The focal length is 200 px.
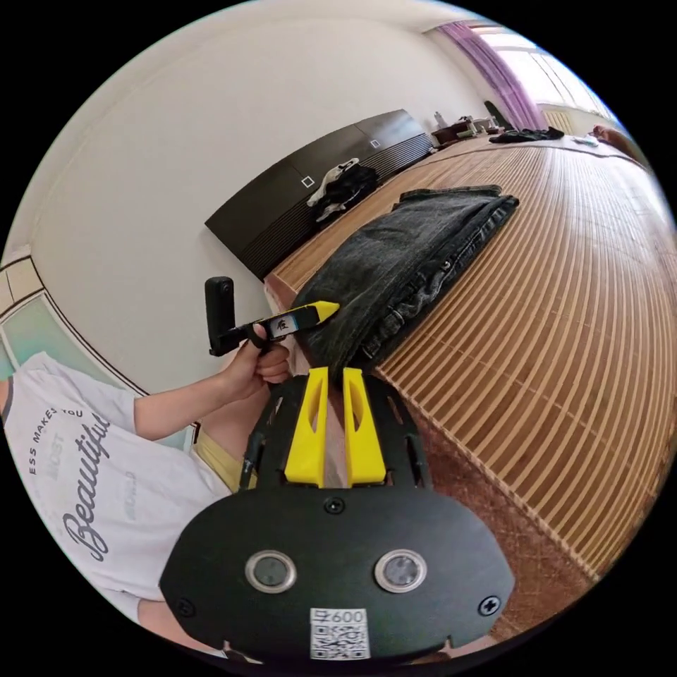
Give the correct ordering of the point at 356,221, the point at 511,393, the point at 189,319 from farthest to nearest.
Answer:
the point at 189,319
the point at 356,221
the point at 511,393

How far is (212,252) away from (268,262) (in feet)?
1.659

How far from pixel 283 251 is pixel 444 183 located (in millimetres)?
1305

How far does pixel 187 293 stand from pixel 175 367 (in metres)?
0.806

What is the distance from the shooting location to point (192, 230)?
119.6cm

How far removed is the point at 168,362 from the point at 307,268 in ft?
6.308

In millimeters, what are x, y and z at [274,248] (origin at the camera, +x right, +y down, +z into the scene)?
(-524, -784, 1444)

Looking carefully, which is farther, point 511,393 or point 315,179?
point 315,179

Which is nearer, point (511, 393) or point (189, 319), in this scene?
point (511, 393)

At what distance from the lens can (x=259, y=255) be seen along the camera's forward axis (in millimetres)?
1428

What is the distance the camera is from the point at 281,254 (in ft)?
4.861

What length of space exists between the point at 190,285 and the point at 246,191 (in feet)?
3.022

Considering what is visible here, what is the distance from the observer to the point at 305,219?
1.413 m

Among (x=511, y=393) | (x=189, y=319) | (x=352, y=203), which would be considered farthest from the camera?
(x=189, y=319)

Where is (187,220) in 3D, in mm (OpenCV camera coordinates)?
(-1250, -1027, 1141)

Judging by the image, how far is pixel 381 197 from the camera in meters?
0.811

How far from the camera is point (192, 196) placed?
3.491 ft

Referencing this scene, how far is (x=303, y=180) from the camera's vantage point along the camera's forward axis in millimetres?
1271

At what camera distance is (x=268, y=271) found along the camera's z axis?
150.8cm

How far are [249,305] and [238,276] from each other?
28.3 centimetres

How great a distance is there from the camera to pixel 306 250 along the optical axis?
966 mm

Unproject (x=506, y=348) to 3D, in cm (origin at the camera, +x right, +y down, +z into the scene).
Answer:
(17.6, 0.3, 16.5)

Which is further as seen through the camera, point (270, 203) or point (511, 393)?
point (270, 203)
